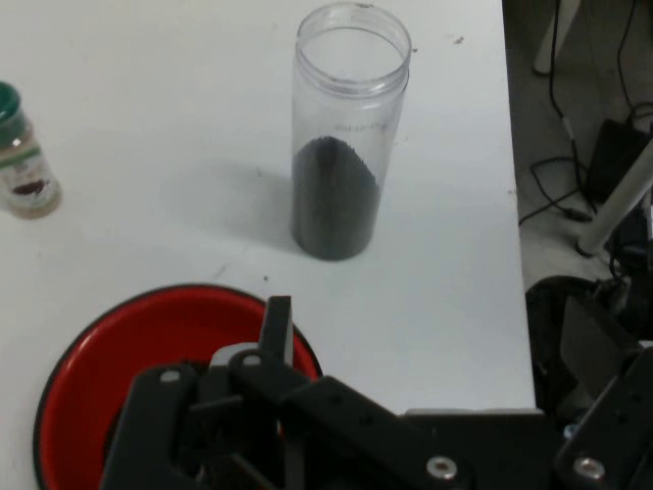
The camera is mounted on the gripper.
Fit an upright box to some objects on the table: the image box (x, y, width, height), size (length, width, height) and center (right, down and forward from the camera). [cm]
clear plastic jar: [292, 3, 120, 257], [6.1, 5.9, 17.6], [1.0, -5.7, 39.5] cm

